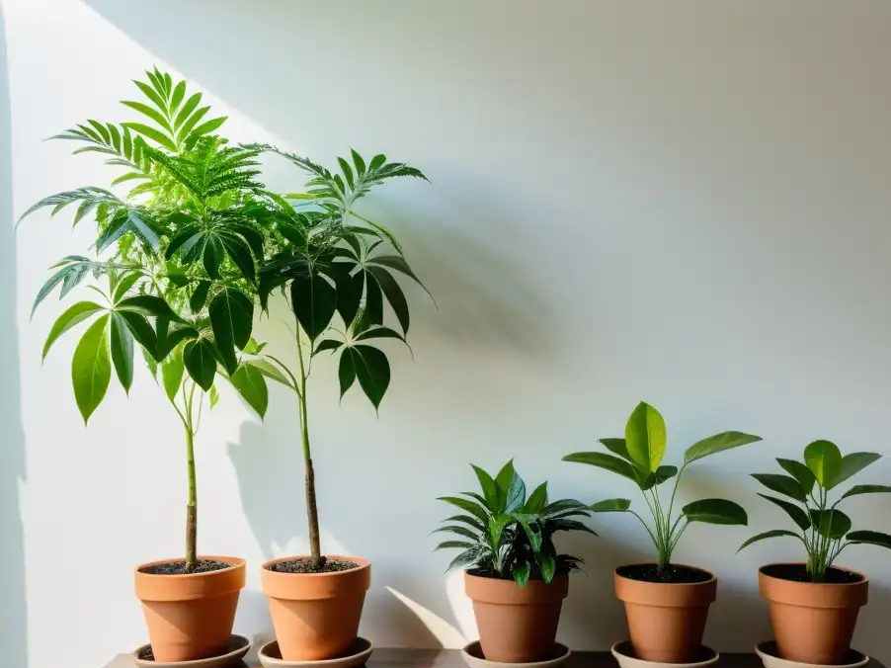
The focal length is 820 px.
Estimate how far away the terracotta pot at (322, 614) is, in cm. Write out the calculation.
Edges: (261, 586), (370, 586)
Real span ≈ 17.0 cm
Apparent span = 370 − 261 = 109 px
Distance from the camera = focal length × real span / apparent span = 820 × 17.0 / 109 = 127.9 cm
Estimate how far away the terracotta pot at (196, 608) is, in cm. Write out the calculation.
Edges: (134, 585), (245, 585)
Real span ≈ 17.3 cm
Apparent span = 245 − 134 = 111 px
Distance from the camera = focal length × real span / apparent span = 820 × 17.3 / 111 = 127.8 cm
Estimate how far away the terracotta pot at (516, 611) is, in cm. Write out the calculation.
Edges: (465, 590), (568, 590)
Real span ≈ 16.3 cm
Apparent span = 568 − 465 = 103 px
Distance from the camera = focal length × real span / apparent span = 820 × 16.3 / 103 = 129.8 cm
